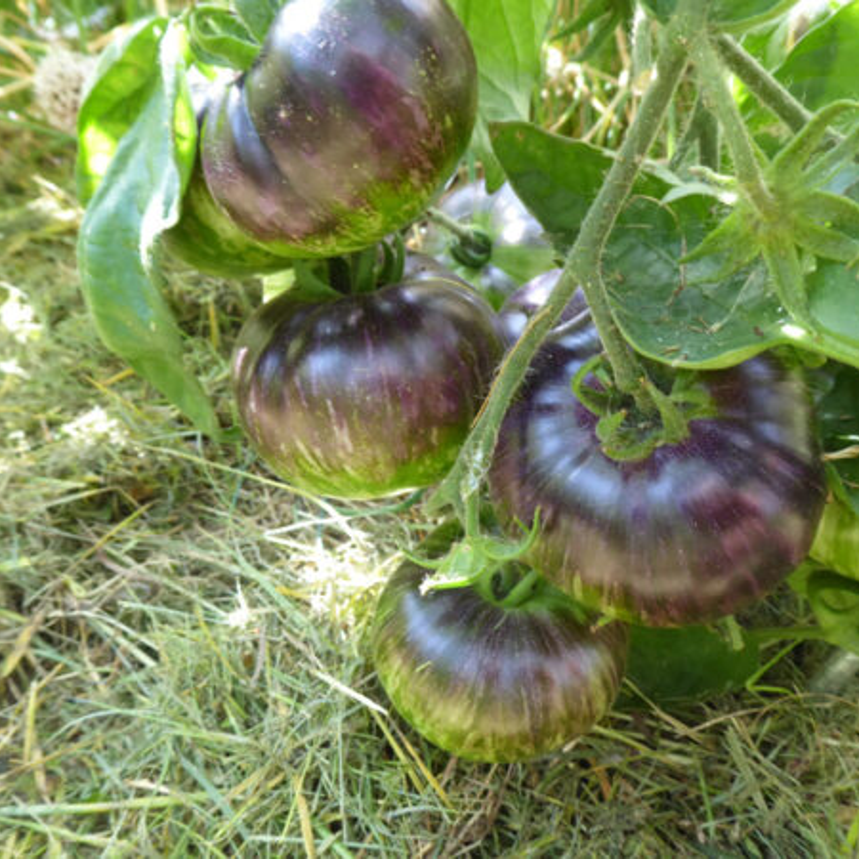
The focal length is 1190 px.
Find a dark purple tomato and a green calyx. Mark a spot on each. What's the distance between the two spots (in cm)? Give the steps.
Dark purple tomato: pixel (663, 497), depth ≈ 28.6 cm
Green calyx: pixel (638, 415), depth ≈ 30.0 cm
Gap in the image plane ≈ 2.0 cm
Depth gap = 30.0 - 28.6 = 1.4 cm
Straight-line distance = √(gap in the image plane² + depth gap²) = √(2.0² + 1.4²) = 2.4 cm
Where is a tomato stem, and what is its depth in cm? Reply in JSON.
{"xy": [732, 125], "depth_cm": 23.5}
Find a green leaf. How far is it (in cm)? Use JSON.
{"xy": [136, 235], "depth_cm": 29.5}
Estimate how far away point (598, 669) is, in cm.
35.2
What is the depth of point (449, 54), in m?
0.276
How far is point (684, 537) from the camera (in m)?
0.285
